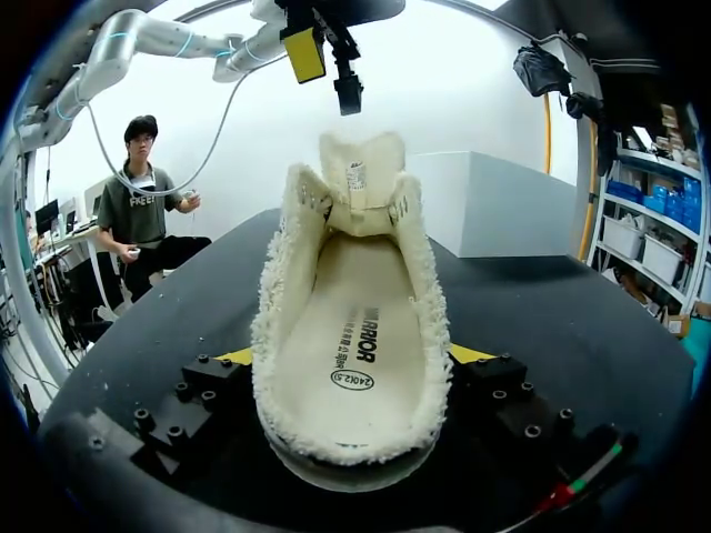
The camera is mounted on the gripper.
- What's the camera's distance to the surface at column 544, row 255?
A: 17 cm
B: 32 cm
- B
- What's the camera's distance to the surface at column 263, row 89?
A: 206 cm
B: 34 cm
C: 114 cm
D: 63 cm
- C
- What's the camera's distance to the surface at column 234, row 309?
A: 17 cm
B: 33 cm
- A
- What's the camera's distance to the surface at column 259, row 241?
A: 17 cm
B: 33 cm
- B
